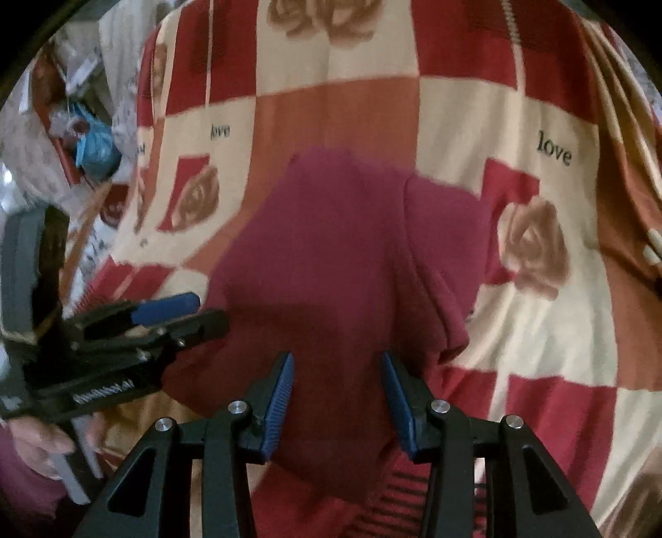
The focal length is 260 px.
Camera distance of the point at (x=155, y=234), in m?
0.383m
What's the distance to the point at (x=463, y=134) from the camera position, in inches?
8.5in
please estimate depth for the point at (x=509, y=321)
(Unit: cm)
16.6cm
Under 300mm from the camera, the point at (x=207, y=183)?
No
